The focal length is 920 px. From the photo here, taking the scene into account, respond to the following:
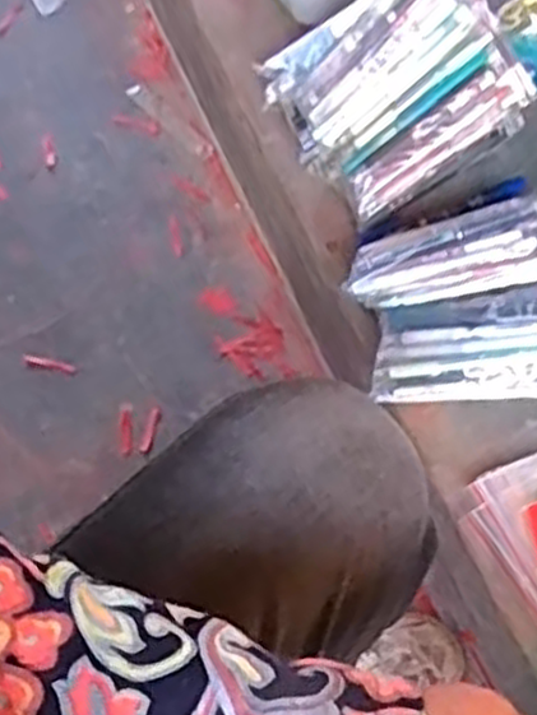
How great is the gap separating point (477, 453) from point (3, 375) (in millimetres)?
545

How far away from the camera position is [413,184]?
792mm

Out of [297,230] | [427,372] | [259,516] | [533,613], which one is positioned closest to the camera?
[259,516]

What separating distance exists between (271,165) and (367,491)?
20.92 inches

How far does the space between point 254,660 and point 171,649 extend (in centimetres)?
3.0

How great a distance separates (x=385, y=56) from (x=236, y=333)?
34.4 centimetres

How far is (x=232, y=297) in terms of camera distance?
3.386 ft

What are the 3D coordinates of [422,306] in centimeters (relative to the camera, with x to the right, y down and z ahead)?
(11.9, -3.6, 73.9)

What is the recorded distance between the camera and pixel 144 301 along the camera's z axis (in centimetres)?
105.1

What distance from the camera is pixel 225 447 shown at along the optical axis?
17.02 inches

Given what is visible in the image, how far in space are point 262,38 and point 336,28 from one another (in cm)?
13.5

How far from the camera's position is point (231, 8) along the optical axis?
0.95 metres

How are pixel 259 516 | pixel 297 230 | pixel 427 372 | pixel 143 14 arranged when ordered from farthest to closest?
pixel 143 14
pixel 297 230
pixel 427 372
pixel 259 516

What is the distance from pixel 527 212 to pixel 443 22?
156mm

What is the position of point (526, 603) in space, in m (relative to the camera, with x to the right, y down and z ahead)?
(0.188, 0.181, 0.662)

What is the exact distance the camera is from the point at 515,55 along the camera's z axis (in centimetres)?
78.9

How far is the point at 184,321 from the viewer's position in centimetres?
103.0

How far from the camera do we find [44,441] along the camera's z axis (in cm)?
97.1

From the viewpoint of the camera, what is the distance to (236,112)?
0.94 metres

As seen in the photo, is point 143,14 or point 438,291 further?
point 143,14

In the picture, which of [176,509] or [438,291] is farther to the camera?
[438,291]

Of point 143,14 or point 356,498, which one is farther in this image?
point 143,14

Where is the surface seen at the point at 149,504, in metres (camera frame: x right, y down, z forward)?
(-0.057, 0.071, 0.436)
